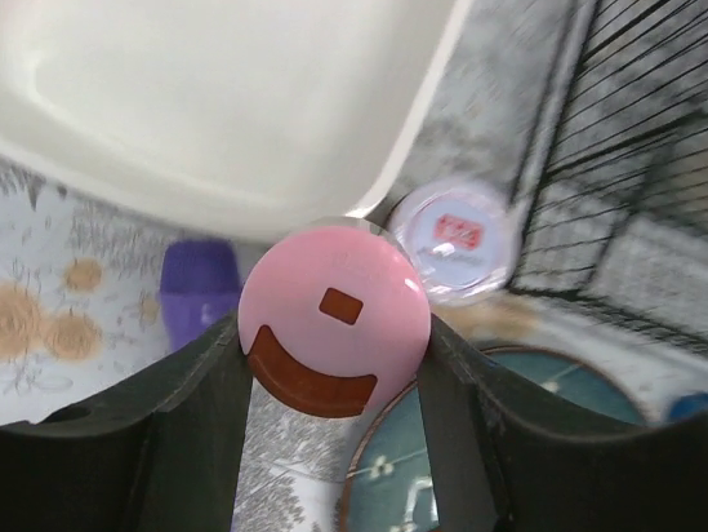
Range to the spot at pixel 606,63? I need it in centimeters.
34.4 centimeters

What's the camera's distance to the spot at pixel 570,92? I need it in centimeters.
30.1 centimeters

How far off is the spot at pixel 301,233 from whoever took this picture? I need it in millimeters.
124 millimeters

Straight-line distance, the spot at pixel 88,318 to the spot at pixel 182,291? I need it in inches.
3.3 inches

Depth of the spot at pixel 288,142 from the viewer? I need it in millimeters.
322 millimeters

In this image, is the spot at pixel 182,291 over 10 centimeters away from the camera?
yes

